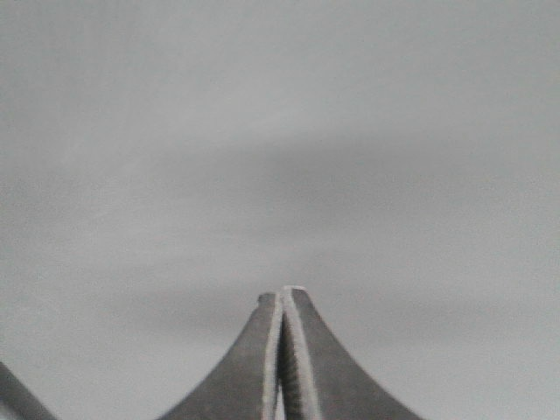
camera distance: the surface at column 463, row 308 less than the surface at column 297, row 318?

no

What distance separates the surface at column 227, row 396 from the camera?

~6.7 centimetres

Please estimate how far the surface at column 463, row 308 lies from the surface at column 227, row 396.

~16.1 centimetres

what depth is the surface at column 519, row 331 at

~20.4 centimetres

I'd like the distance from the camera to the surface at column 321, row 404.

~6.4 centimetres

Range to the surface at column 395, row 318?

~20.0 centimetres

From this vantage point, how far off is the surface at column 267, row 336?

~8.7 centimetres

